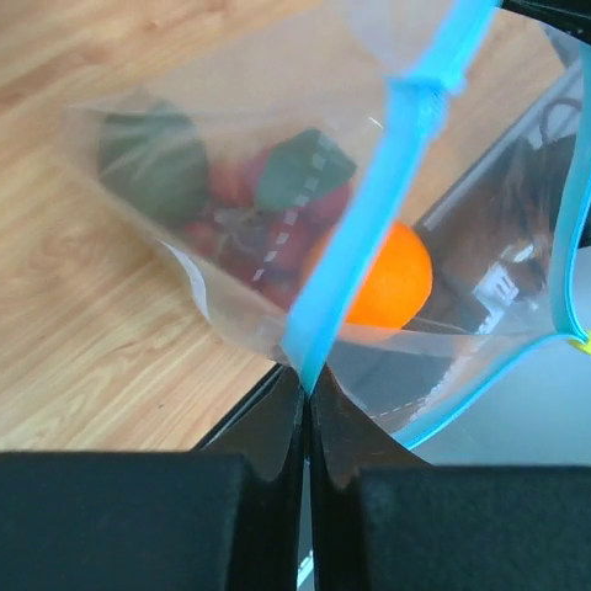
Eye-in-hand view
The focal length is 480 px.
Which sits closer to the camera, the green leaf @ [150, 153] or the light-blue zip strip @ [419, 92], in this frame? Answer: light-blue zip strip
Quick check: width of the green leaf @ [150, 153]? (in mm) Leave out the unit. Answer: 78
